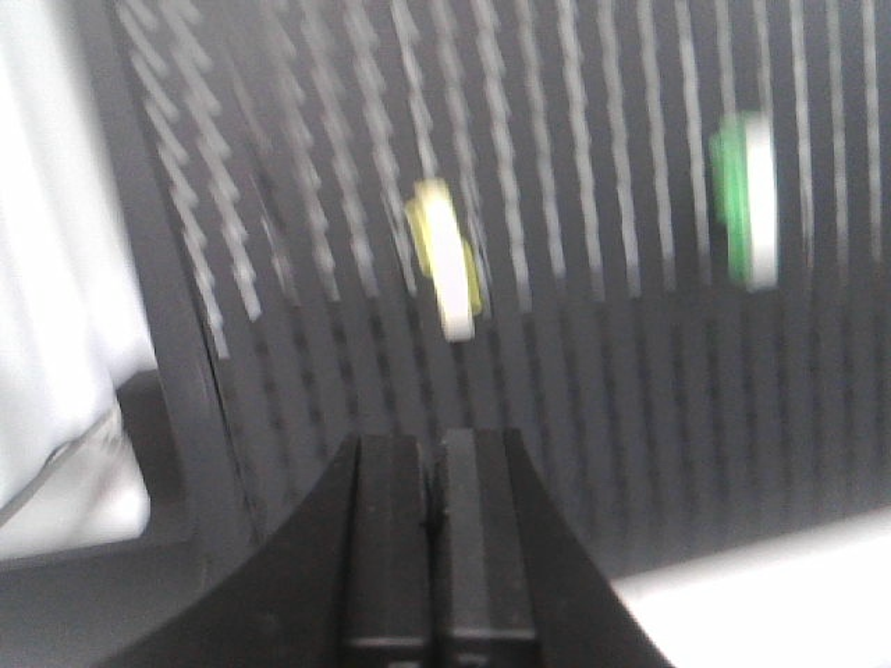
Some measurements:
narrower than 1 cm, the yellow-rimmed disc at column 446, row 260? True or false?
false

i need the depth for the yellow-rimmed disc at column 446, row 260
About 27.7 cm from the camera.

